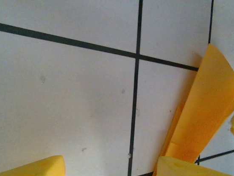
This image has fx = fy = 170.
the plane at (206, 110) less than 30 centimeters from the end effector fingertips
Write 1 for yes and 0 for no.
1
